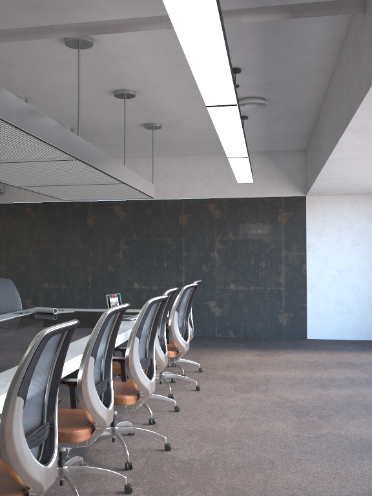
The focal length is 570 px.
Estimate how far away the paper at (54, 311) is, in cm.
734.1
